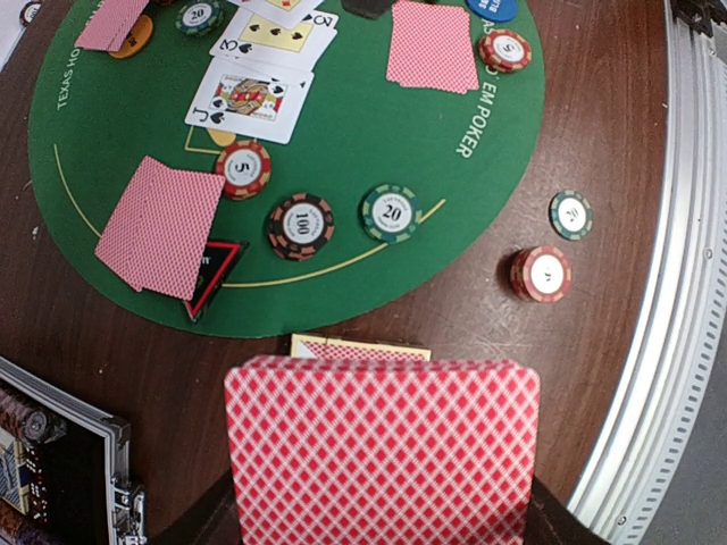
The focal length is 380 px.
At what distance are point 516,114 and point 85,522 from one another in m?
0.513

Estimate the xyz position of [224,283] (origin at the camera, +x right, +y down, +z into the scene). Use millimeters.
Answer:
(-104, 0, 253)

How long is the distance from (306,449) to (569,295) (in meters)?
0.263

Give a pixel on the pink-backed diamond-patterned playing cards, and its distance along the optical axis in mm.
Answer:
(381, 455), 68 mm

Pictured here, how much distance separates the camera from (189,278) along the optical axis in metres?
0.234

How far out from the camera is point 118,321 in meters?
0.251

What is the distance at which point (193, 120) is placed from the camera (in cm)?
25.3

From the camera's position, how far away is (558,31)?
0.904 feet

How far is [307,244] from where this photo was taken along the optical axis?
244 millimetres

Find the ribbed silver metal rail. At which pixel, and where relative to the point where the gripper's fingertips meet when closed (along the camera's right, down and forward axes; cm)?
(670,285), offset (27.0, -5.1, 18.4)

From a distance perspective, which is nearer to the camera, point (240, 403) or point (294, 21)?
point (240, 403)

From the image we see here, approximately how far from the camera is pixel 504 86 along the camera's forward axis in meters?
0.268

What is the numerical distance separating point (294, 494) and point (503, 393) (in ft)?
0.152

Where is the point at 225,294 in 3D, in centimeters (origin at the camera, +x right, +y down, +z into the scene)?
(-10.3, 0.7, 25.4)

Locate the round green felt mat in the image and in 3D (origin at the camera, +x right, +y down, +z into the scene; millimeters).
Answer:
[375, 126], at (1, -114, 261)

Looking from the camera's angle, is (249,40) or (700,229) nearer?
(249,40)

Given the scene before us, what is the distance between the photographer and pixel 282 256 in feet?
0.828

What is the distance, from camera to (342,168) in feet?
0.852

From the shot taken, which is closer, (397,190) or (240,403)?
(240,403)

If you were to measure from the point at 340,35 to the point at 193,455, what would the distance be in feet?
1.146
